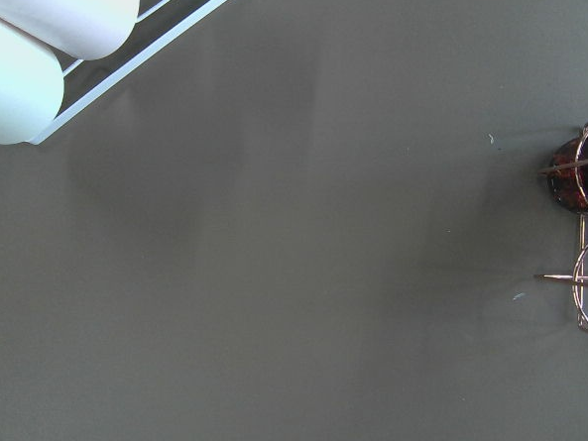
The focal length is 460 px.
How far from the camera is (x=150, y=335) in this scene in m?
0.38

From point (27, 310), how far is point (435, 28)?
41.8 cm

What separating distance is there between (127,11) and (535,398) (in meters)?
0.43

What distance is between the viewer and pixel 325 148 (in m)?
0.39

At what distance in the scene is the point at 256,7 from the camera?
39.4 centimetres

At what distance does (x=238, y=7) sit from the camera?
0.39 meters

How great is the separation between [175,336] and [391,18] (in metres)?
0.33

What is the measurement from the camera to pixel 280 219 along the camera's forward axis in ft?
1.28

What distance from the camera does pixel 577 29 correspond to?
401 mm

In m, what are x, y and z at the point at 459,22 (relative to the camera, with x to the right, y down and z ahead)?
(0.143, -0.171, 0.398)

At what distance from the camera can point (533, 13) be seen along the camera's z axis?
0.40 m

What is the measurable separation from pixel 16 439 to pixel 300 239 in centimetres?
28.8

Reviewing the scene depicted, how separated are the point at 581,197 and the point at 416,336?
0.561 ft

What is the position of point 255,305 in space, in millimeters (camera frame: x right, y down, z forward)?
(-33, 72, 387)

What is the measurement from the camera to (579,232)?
396mm

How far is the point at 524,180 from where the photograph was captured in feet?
1.30

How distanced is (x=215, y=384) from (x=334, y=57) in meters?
0.29

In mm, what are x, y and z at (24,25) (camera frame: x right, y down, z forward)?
(-154, -112, 266)
